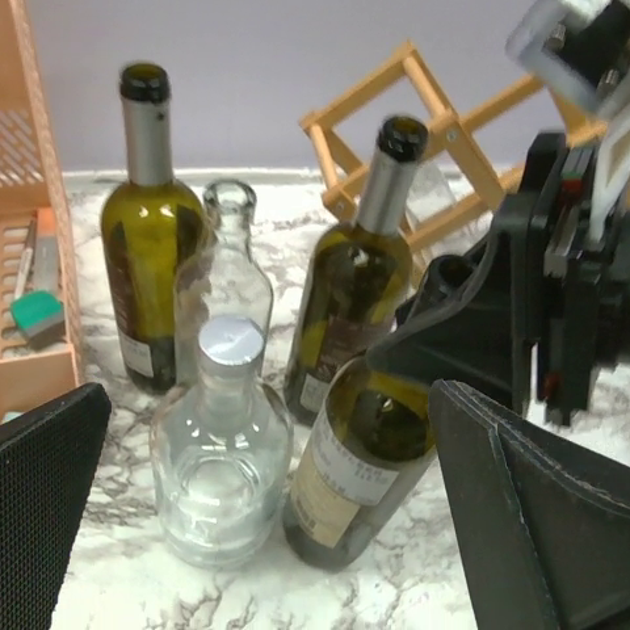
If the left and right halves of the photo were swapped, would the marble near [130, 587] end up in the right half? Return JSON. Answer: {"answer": "yes"}
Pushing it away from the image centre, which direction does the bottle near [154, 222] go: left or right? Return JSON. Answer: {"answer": "left"}
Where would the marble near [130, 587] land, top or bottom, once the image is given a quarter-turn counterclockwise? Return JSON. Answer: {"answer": "bottom"}
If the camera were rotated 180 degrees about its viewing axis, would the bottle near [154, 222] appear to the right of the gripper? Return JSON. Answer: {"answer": "yes"}
